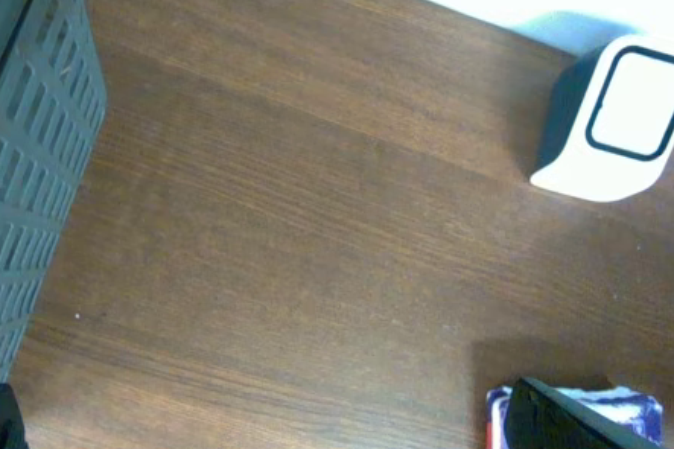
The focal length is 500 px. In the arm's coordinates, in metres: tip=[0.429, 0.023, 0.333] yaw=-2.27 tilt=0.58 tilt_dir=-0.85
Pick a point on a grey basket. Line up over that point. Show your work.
Grey basket: pixel (0, 90)
Spot straight below the gripper: (227, 318)
Gap right in the picture ~ -0.098 m
Gap up in the picture ~ 0.101 m
Picture right, in the arm's axes = (cos(yaw), sin(yaw)) = (cos(-2.27), sin(-2.27)) = (-0.644, -0.765)
Picture up, in the arm's axes = (-sin(yaw), cos(yaw)) = (0.765, -0.644)
Move = gap right * picture right + gap up * picture up = -0.098 * (-0.644, -0.765) + 0.101 * (0.765, -0.644) = (0.140, 0.010) m
Target = tip + move = (0.429, 0.023) + (0.140, 0.010) = (0.569, 0.033) m
Length of the move = sqrt(0.140**2 + 0.010**2) = 0.140 m
Lined up already (within 0.02 m)? 0.140 >= 0.02, so no
